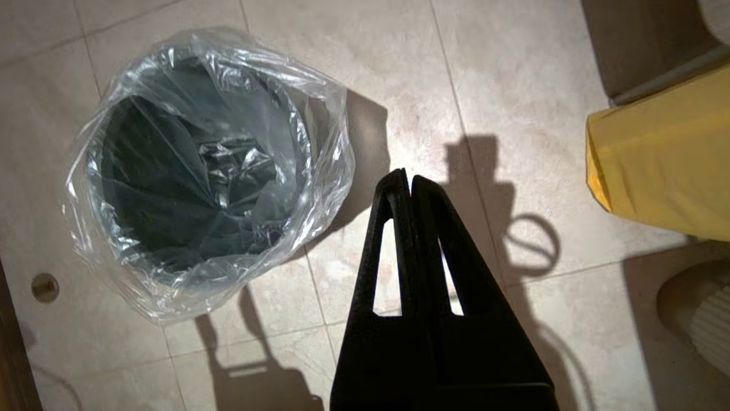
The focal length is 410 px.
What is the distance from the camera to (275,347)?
0.728 meters

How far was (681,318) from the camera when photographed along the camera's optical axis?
54.6 cm

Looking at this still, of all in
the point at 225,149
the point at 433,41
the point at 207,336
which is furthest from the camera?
the point at 207,336

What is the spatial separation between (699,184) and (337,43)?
0.523 meters

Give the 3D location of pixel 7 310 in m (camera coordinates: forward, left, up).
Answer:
(0.819, 0.688, -0.201)

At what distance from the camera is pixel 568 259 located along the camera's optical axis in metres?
0.623

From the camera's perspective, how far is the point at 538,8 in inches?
23.54

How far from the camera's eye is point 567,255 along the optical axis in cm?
62.3

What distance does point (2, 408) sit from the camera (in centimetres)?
77.6

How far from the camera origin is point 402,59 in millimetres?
648

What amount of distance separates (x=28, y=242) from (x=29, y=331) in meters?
0.176

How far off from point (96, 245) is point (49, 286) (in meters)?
0.502

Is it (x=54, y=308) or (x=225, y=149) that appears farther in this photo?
(x=54, y=308)

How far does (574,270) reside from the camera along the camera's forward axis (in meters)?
0.622

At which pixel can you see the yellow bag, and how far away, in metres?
(693, 158), 0.373 metres

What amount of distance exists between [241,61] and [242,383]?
57.4cm

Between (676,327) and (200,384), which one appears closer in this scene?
(676,327)

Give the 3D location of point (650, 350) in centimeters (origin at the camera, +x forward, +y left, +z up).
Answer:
(60.8, -43.4, -22.0)
